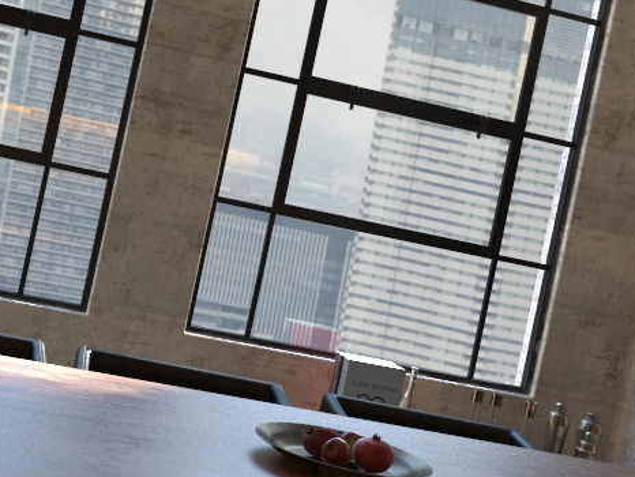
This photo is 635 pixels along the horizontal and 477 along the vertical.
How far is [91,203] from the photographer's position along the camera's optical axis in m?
5.55

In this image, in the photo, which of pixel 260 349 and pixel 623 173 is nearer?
pixel 260 349

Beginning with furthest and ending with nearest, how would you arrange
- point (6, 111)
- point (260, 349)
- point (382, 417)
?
point (260, 349) → point (6, 111) → point (382, 417)

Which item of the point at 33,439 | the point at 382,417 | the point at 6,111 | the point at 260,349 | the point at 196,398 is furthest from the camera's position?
the point at 260,349

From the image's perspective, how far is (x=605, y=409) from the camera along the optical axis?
6248 mm

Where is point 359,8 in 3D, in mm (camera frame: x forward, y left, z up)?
(5794, -201, 1106)

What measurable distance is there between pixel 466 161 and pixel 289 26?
111 cm

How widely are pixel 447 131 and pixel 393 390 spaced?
135 cm

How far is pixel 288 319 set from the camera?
5844mm

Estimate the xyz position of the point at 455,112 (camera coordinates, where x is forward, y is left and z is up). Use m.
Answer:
(5.96, -0.67, 0.62)

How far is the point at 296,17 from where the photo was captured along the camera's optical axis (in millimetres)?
5715

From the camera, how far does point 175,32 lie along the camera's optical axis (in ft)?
18.0

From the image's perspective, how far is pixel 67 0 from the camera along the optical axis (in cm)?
543

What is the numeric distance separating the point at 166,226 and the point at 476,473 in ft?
8.61

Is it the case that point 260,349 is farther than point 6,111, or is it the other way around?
point 260,349

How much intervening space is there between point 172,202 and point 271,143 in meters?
0.56

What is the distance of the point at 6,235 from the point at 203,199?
3.03ft

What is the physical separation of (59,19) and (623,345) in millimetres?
3212

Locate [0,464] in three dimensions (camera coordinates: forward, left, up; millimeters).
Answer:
(2329, 612, -435)

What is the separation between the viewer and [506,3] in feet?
19.6

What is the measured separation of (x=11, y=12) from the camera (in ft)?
17.6

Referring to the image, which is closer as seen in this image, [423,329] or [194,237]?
[194,237]

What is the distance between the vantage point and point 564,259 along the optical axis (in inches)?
241
